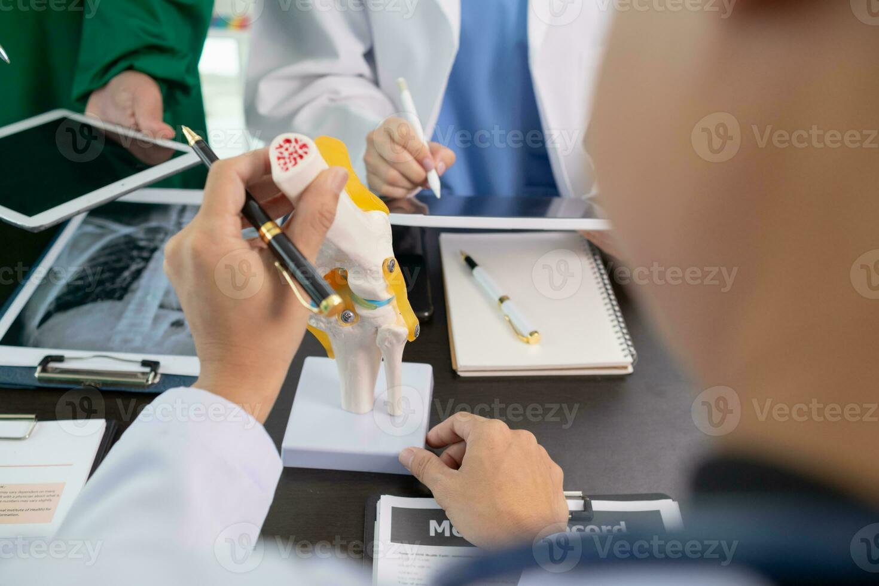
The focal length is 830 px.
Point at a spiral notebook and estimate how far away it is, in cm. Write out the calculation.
Location: (542, 297)
Edge pixels: (443, 274), (631, 342)
Apparent size = sqrt((631 - 443)**2 + (342 - 274)**2) = 200 px
Physical size ~ 16.0 cm
Depth = focal length * physical size / apparent size = 830 * 16.0 / 200 = 66.4 cm
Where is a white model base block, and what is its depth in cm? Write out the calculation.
Location: (355, 430)
Edge pixels: (285, 432), (429, 409)
Apparent size = sqrt((429 - 285)**2 + (432 - 409)**2) = 146 px
Physical size ~ 9.9 cm
Depth = focal length * physical size / apparent size = 830 * 9.9 / 146 = 56.3 cm
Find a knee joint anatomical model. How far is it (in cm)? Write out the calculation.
Location: (353, 276)
Edge pixels: (316, 139), (393, 413)
Apparent size = sqrt((393 - 316)**2 + (413 - 139)**2) = 285 px
Physical size ~ 17.2 cm
Depth = focal length * physical size / apparent size = 830 * 17.2 / 285 = 50.1 cm
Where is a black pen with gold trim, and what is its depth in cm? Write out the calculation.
Location: (278, 243)
Edge pixels: (183, 127), (336, 313)
Apparent size = sqrt((336 - 183)**2 + (313 - 127)**2) = 241 px
Physical size ~ 11.5 cm
Depth = focal length * physical size / apparent size = 830 * 11.5 / 241 = 39.6 cm
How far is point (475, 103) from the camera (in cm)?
86.5
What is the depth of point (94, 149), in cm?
71.7
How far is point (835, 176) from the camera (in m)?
0.274
